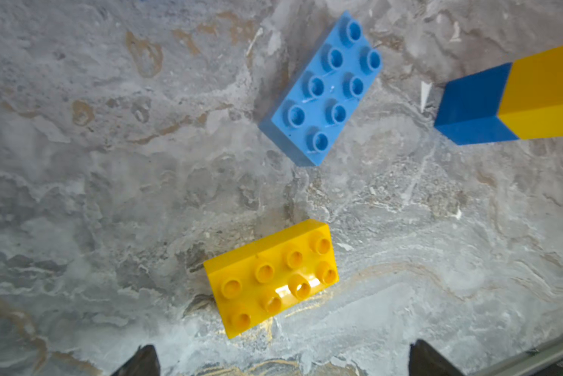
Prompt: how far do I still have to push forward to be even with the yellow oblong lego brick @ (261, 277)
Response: 28 millimetres

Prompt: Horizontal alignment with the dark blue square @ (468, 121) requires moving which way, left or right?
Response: Right

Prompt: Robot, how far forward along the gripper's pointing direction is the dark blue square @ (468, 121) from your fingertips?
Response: 102 millimetres

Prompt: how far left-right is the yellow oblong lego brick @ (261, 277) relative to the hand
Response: Left 10 millimetres

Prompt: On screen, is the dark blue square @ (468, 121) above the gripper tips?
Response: Yes

